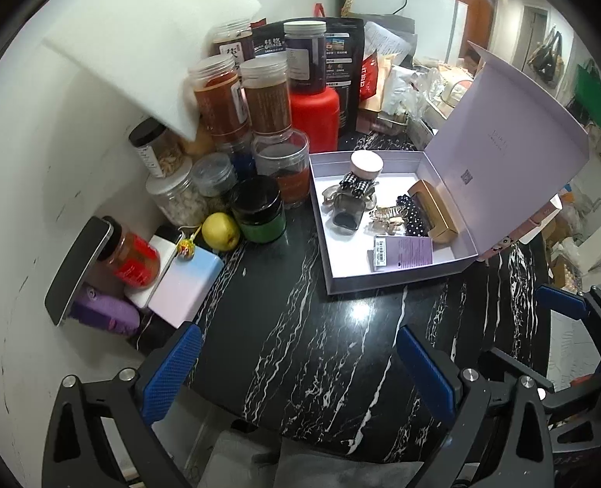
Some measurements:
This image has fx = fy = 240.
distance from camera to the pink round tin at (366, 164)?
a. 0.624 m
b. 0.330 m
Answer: b
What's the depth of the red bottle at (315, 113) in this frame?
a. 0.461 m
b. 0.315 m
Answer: b
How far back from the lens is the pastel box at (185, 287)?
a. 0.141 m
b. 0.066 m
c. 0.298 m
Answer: c
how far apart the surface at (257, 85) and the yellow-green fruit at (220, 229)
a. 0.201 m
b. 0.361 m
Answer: a
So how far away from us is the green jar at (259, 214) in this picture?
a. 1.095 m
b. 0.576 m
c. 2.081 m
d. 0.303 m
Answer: d
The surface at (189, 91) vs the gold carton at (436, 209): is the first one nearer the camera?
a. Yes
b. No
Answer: a
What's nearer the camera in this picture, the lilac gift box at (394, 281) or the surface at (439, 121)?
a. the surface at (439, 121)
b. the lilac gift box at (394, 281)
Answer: b
